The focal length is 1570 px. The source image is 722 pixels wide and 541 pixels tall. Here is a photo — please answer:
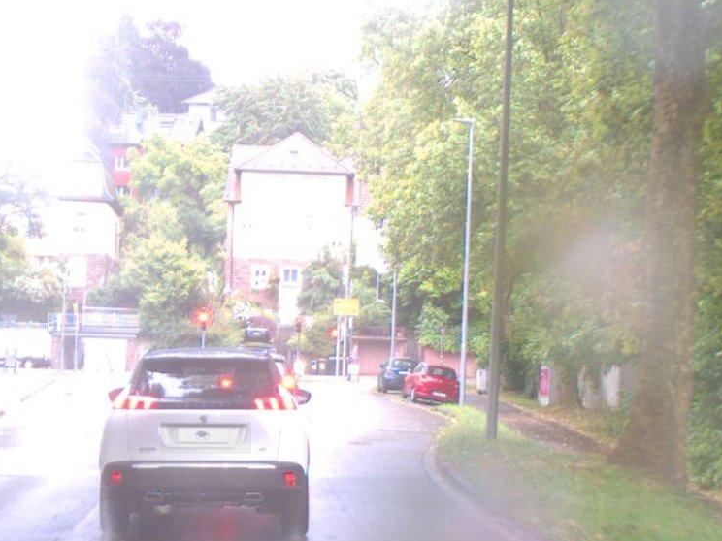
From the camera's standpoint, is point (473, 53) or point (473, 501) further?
point (473, 53)

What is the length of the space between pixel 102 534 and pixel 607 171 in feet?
41.7

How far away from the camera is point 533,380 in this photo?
231 ft

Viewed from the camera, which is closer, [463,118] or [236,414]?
[236,414]

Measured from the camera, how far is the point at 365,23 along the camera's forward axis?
56.7 meters

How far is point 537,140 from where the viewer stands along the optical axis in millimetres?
51176

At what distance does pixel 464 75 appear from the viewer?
5755cm

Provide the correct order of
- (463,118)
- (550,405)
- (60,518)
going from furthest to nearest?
(550,405)
(463,118)
(60,518)

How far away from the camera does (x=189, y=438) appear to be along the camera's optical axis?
1228 centimetres

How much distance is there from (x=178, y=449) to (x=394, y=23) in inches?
1798

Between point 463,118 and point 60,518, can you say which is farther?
point 463,118

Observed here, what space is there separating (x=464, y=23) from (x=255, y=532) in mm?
44476

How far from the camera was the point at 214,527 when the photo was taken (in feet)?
40.0

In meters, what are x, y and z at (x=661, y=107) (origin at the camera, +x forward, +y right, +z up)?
(19.54, 3.69, 1.92)

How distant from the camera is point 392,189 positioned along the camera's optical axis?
60161mm

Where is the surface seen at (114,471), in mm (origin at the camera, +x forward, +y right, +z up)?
(12284, -1945, -1514)

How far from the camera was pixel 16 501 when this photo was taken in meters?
11.9

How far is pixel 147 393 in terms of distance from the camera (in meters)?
12.3

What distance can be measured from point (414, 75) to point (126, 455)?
44.5m

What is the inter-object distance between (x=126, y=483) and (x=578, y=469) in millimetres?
7684

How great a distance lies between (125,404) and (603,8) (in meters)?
15.1

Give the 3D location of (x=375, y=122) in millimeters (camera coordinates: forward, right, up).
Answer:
(73371, 651, 6525)

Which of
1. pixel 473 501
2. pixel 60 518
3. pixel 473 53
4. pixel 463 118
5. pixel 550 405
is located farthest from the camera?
pixel 550 405
